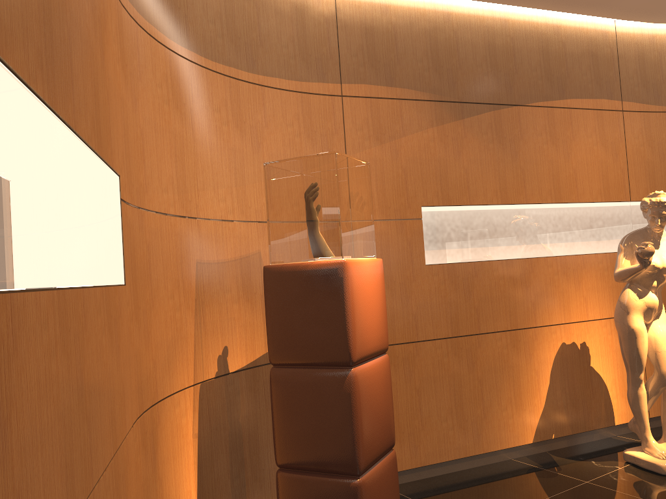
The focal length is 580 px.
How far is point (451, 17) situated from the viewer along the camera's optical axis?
164 inches

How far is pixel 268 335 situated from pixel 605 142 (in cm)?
336

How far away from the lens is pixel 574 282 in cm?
443

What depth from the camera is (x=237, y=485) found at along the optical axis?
3102 millimetres

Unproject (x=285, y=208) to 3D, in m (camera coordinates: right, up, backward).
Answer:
(-0.23, 0.20, -2.77)

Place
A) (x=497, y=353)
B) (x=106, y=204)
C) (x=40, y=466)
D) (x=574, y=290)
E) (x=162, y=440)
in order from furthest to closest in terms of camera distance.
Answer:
1. (x=574, y=290)
2. (x=497, y=353)
3. (x=162, y=440)
4. (x=106, y=204)
5. (x=40, y=466)

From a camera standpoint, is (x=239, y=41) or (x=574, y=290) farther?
(x=574, y=290)

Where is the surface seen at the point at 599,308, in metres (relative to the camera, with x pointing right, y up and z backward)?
(2.08, -0.46, -4.50)

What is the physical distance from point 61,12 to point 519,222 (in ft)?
11.6

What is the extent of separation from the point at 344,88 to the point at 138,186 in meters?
1.84

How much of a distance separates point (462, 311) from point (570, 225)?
1184 millimetres

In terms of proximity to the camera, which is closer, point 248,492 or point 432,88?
point 248,492

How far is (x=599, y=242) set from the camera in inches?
179

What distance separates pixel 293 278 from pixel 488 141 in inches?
86.9

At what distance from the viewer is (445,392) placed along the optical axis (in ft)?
13.0

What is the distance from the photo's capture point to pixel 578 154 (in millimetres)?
4516

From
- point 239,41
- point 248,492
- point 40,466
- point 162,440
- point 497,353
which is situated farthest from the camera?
point 497,353

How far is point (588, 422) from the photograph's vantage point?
14.4 feet

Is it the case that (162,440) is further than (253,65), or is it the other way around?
(253,65)

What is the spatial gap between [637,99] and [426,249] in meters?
2.39

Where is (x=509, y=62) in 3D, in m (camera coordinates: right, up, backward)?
(1.32, 1.40, -4.32)

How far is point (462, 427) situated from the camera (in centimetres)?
399

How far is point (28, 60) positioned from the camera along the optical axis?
1.15 m
